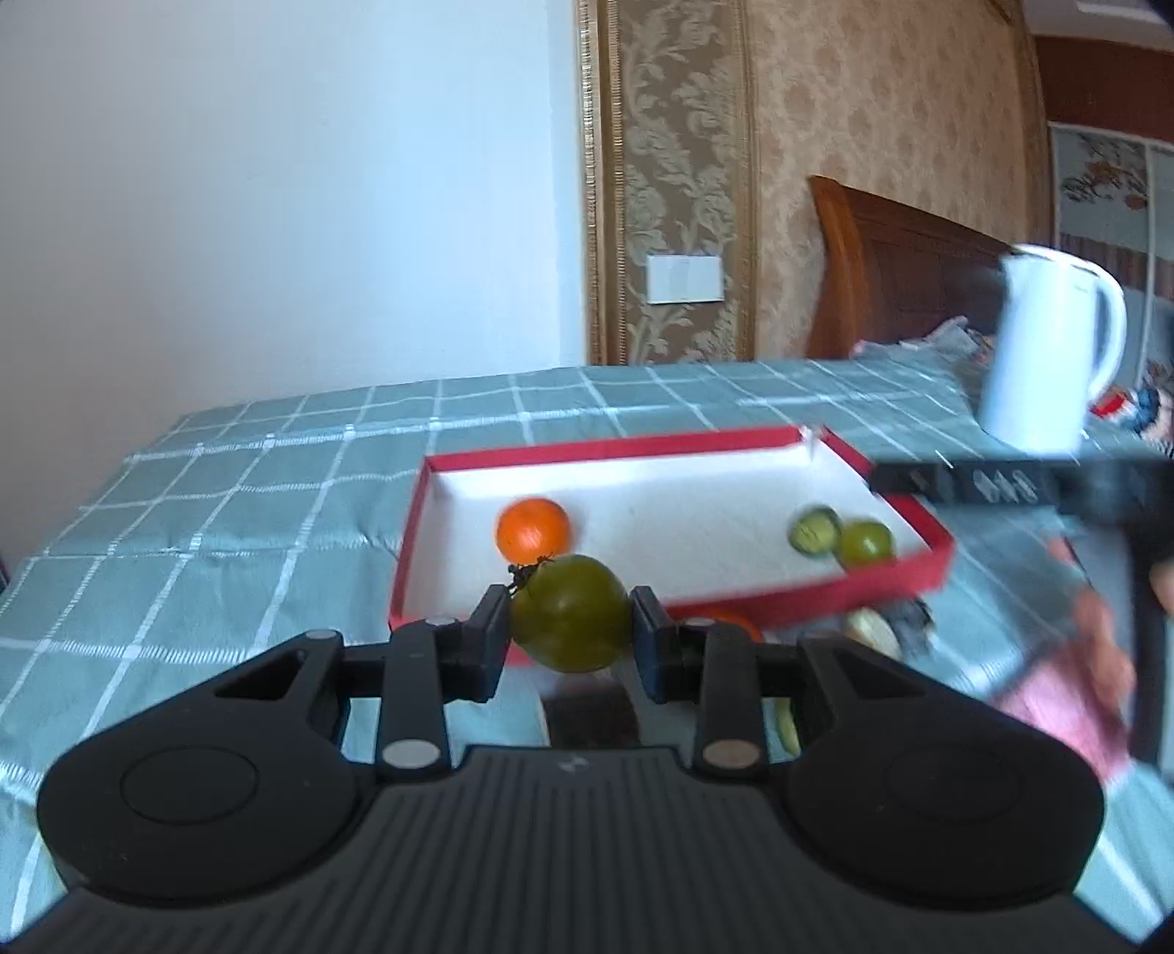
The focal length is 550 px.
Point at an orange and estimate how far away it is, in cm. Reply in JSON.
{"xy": [532, 528], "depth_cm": 29.8}
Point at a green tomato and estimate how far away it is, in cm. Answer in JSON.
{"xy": [569, 614], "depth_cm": 13.1}
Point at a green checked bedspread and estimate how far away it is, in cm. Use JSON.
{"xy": [254, 528], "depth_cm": 35.9}
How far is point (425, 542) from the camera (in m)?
0.332
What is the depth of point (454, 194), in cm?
82.1
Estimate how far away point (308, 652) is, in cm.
8.6
